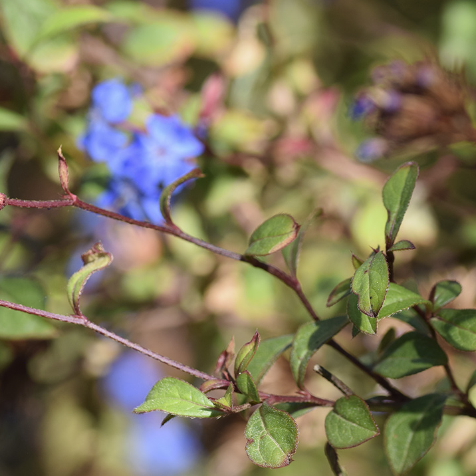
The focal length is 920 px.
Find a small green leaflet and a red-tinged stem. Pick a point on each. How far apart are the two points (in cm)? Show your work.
Small green leaflet: pixel (178, 399), depth: about 19.9 cm
Red-tinged stem: pixel (0, 302), depth: about 20.3 cm
Gap across the image: about 4.5 cm
Depth gap = 20.3 - 19.9 = 0.4 cm
Distance = sqrt(gap across the image^2 + depth gap^2) = sqrt(4.5^2 + 0.4^2) = 4.5 cm
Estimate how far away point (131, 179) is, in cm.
28.4
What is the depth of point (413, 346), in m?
0.220
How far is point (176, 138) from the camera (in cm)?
28.9
